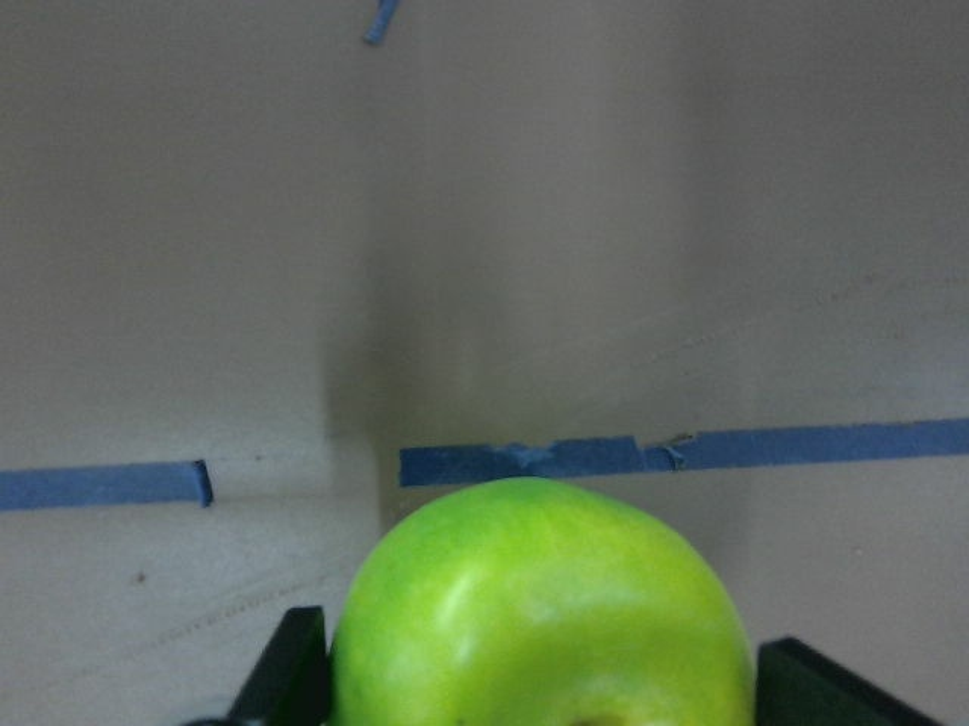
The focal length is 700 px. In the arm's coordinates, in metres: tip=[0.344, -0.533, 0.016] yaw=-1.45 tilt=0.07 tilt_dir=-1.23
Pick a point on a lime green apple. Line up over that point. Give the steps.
Lime green apple: pixel (526, 601)
Going straight down, the gripper lands at: (539, 616)
Error right in the image ≈ -0.006 m
Error up in the image ≈ 0.015 m
Image right, in the arm's axes = (cos(yaw), sin(yaw)) = (cos(-1.45), sin(-1.45)) = (0.121, -0.993)
Image up, in the arm's axes = (-sin(yaw), cos(yaw)) = (0.993, 0.121)
Move = error right · image right + error up · image up = -0.006 · (0.121, -0.993) + 0.015 · (0.993, 0.121) = (0.014, 0.008) m
Goal = tip + move = (0.344, -0.533) + (0.014, 0.008) = (0.358, -0.525) m
Distance to move = √(0.014² + 0.008²) = 0.016 m
Lined up to begin with (within 0.02 m)? 0.016 < 0.02, so yes
